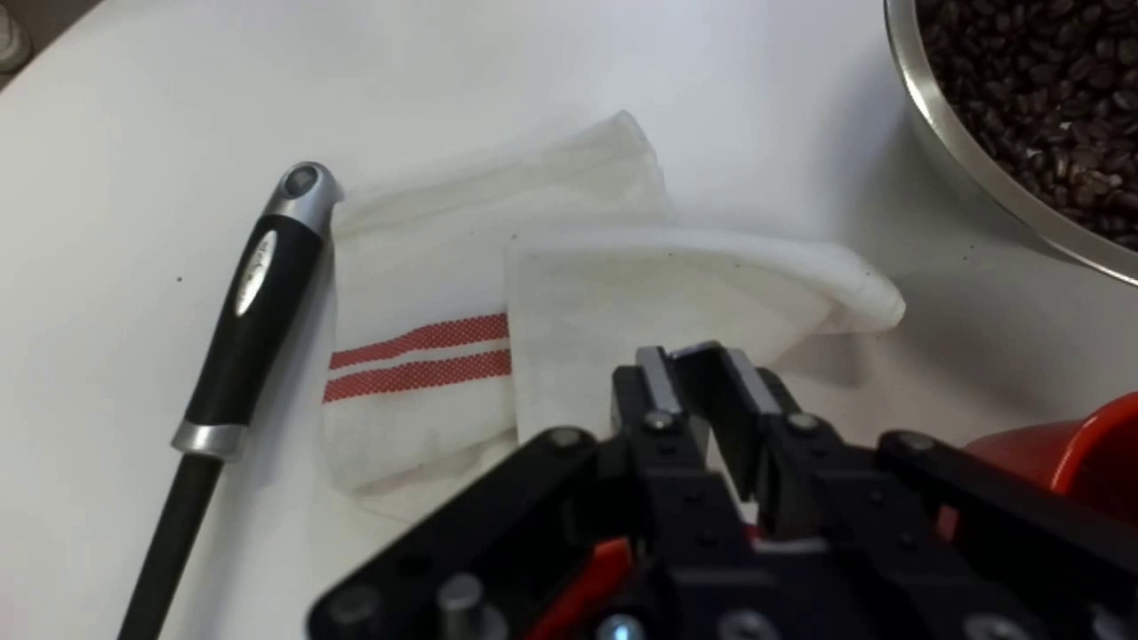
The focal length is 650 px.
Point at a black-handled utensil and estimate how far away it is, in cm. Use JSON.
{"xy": [290, 229], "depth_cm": 26.4}
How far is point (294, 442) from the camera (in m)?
0.27
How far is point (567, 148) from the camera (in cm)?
25.9
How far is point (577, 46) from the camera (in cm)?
30.5
